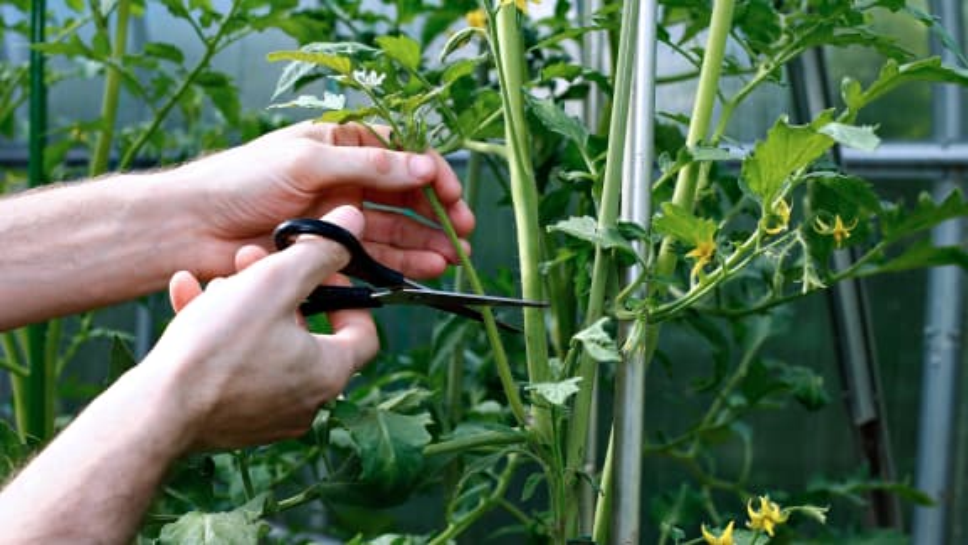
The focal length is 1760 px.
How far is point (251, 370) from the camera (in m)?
0.91
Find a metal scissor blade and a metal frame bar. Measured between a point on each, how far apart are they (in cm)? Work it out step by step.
Metal scissor blade: pixel (446, 298), depth ≈ 100.4 cm
Metal frame bar: pixel (851, 322), depth ≈ 145.6 cm
Difference across the image ≈ 32.5 cm
Depth difference = 145.6 - 100.4 = 45.2 cm
Straight-line distance = √(difference across the image² + depth difference²) = √(32.5² + 45.2²) = 55.7 cm
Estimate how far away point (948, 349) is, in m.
1.90
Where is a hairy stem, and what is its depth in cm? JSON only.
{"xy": [484, 312], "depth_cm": 99.9}
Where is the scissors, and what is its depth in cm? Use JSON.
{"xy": [380, 280], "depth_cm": 101.6}
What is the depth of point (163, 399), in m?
0.88
